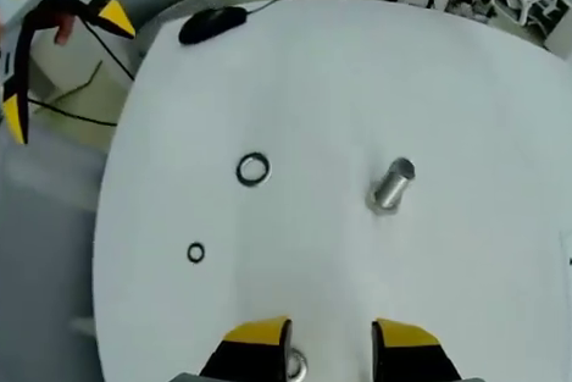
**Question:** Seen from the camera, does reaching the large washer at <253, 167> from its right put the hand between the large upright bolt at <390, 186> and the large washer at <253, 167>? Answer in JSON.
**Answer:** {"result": "yes"}

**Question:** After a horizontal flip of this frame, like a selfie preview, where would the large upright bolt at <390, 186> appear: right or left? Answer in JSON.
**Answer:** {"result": "left"}

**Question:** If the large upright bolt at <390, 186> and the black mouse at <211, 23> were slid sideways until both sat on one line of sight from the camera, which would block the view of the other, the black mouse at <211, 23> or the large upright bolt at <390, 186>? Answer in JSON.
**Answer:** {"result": "the large upright bolt"}

